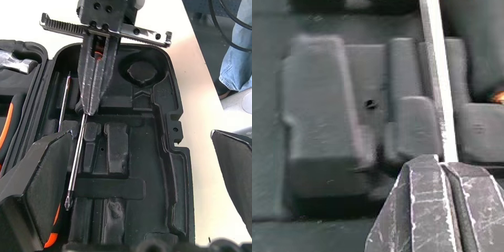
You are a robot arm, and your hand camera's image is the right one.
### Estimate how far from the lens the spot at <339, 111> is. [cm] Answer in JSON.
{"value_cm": 12.1}

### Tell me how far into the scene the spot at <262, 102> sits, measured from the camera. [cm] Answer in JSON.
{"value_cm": 14.1}

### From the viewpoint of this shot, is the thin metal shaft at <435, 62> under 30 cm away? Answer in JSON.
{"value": true}

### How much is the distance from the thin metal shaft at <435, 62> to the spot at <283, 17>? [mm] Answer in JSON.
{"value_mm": 57}

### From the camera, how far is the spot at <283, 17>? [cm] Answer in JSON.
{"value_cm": 15.8}

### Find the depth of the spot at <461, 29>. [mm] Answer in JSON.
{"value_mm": 145}

